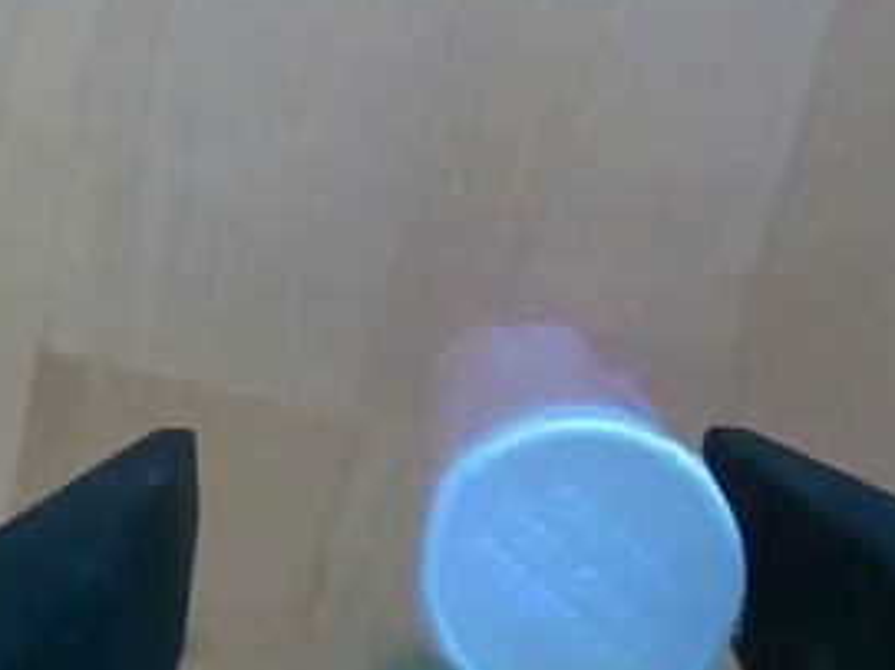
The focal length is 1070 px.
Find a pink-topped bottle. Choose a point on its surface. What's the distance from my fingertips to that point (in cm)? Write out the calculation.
Where the fingertips would meet: at (442, 484), depth: about 11.0 cm
Pink-topped bottle: at (579, 546), depth: about 9.1 cm
Forward = object depth - fingertip depth = 9.1 - 11.0 = -1.9 cm
Right of the fingertips: about 1.0 cm
Down from the fingertips: about 0.2 cm
Distance = sqrt(forward^2 + right^2 + down^2) = sqrt((-1.9)^2 + 1.0^2 + 0.2^2) = 2.2 cm
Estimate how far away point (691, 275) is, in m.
0.15
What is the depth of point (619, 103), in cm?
14.4
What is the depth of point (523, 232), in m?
0.15
